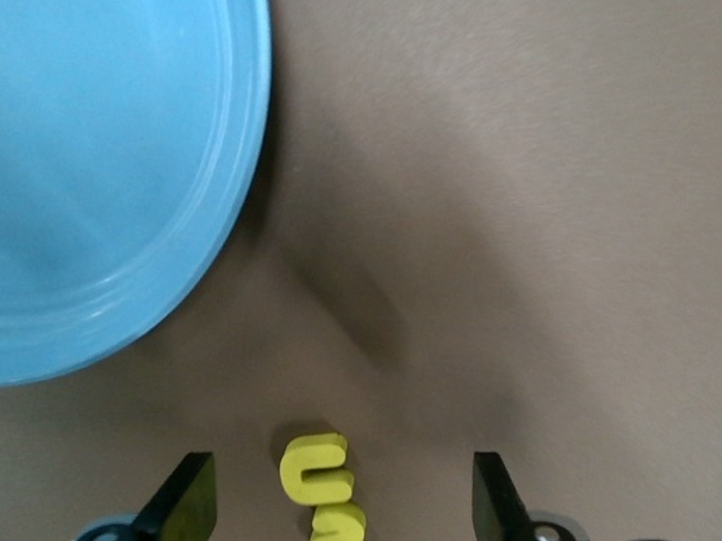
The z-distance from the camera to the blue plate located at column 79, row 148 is 16.7 cm.
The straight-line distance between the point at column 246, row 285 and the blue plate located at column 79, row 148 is 6.6 cm.
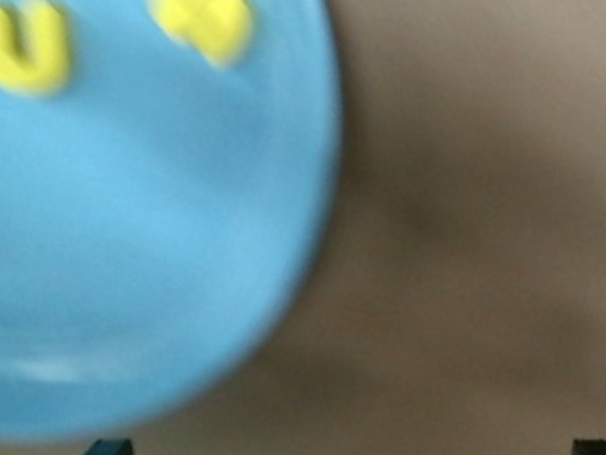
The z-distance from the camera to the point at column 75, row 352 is 23.0 cm.
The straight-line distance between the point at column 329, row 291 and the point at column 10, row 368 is 9.7 cm.
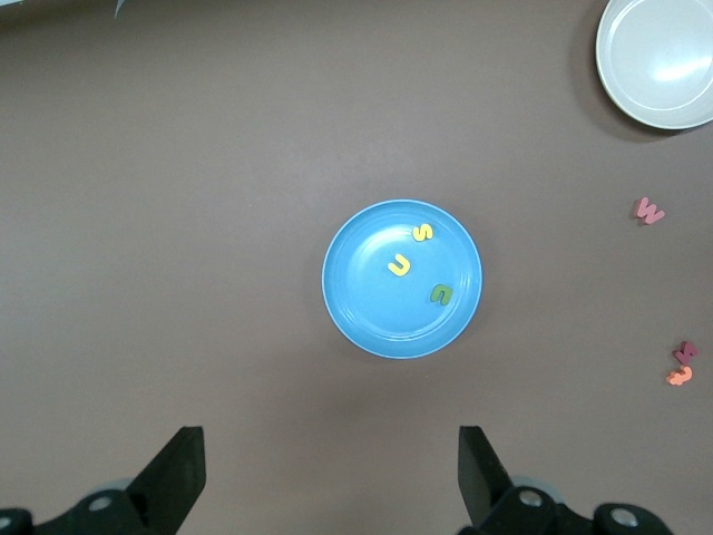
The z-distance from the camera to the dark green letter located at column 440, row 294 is 54.9 cm.
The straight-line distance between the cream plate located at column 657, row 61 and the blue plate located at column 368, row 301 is 46.0 cm.
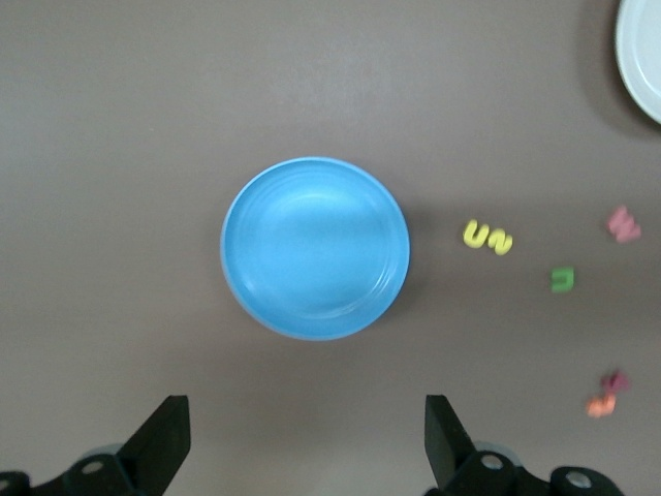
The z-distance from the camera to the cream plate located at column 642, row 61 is 36.9 cm.
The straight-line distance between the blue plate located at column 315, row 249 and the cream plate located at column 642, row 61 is 35.9 cm.
